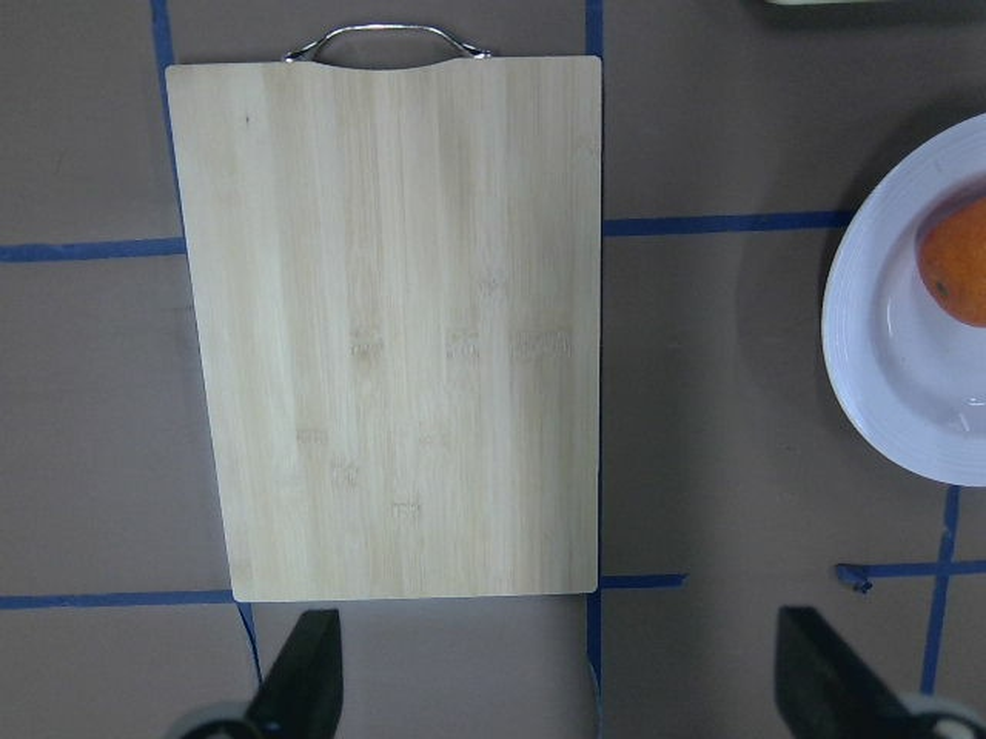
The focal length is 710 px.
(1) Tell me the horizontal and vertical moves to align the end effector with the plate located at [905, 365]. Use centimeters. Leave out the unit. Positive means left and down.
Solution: -23.3, -3.0
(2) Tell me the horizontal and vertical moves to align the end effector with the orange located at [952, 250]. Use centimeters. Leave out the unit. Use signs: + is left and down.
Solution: -23.5, -9.8
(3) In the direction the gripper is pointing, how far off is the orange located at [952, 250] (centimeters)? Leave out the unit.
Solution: 24.5
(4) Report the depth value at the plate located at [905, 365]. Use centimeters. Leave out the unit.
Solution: 43.3
